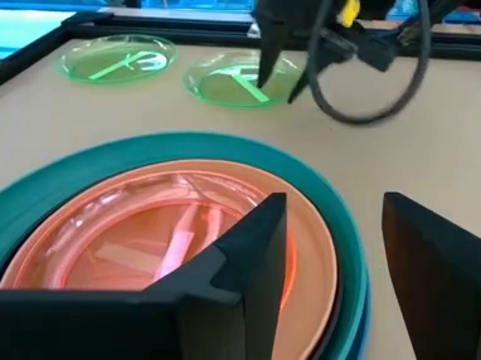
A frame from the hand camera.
Counting only the direction the gripper points, the translucent pink-red plate seen at (173, 241) is ahead of the jaw tips by 13.2 centimeters.
To line up on the translucent pink-red plate seen at (173, 241), the camera view shows the gripper should go down.
Measured against the claw, the translucent pink-red plate seen at (173, 241) lies left.
